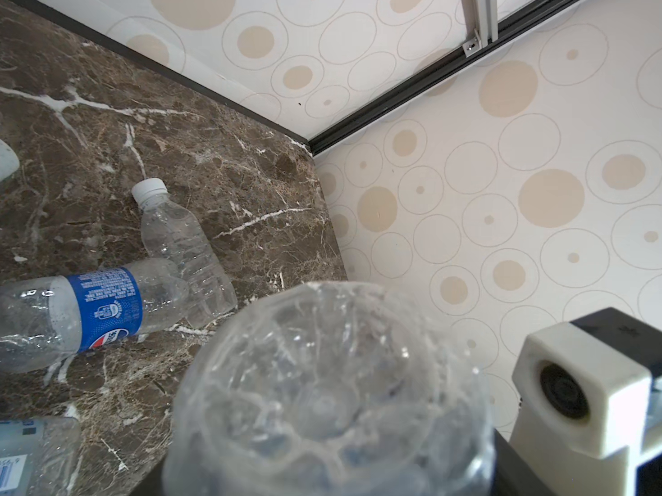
**Is point <102, 189> less than 0.14 metres from the camera?**
no

**camera to point <640, 488> longer than camera to point <571, 354>?**
yes

**Measure point <640, 488> to point <323, 121>, straight line. (in m)**
roughly 0.726 metres

**point <84, 369> further than 0.5 metres from cam**
no

**Which lies at the greater depth: point <323, 121> or point <505, 291>?**
point <323, 121>

